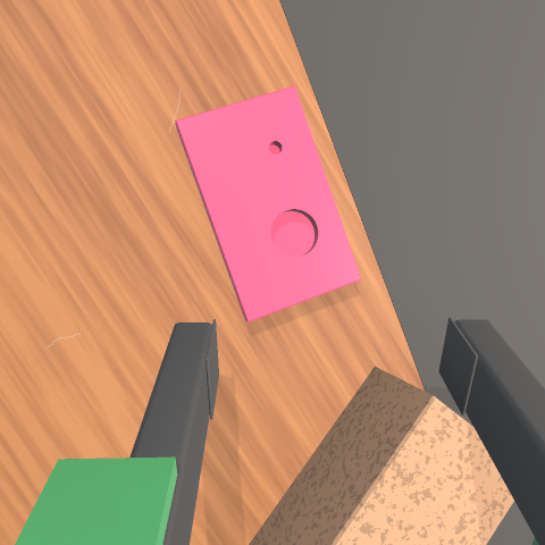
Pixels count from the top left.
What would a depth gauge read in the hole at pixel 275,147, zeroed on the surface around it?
0.5 centimeters
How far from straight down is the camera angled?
8°
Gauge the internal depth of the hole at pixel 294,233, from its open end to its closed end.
0.6 centimeters
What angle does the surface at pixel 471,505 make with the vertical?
90°
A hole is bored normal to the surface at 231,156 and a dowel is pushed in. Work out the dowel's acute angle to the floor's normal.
0°
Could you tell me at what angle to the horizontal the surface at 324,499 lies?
90°
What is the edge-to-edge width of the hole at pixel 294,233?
1.7 centimeters
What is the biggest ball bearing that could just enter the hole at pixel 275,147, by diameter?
0.5 centimeters
